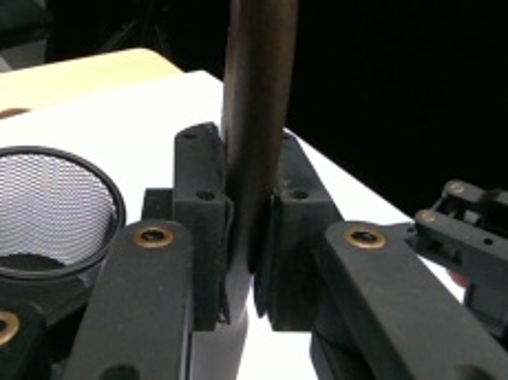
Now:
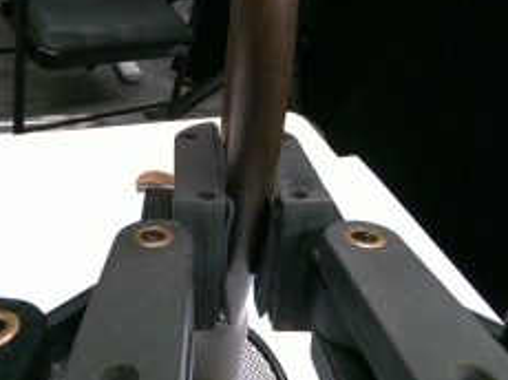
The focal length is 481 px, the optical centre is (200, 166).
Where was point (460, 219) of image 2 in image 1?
[334, 134]
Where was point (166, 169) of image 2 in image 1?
[23, 106]
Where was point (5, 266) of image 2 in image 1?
out of view
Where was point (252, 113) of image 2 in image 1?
on the gripper
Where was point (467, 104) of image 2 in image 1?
[314, 30]
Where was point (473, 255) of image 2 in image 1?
[352, 162]
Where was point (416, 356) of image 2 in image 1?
on the gripper
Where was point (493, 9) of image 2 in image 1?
out of view
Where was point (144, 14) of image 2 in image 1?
out of view
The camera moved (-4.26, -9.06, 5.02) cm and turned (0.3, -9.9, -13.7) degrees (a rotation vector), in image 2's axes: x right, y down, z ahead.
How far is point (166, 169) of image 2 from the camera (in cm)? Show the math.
Same point in image 1: (23, 106)
Lens distortion: small
Without the rotation = (23, 106) rotated by (-0.3, 9.9, 13.7) degrees = (130, 82)
Parallax in y = 82 - 169 = -87 px
Pixels from centre = 82 - 166 = -84 px
Depth = (focal length * move down - pixels from centre * move ahead) / parallax = (481 * (-9.06) - (-84) * 5.02) / (-87) = (-4357.86 - (-421.68)) / (-87) = -3936.18 / (-87) = 45.2 cm
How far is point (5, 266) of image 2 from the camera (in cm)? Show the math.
Same point in image 1: out of view, so can't triangulate
Depth by eye: about 31.1 cm
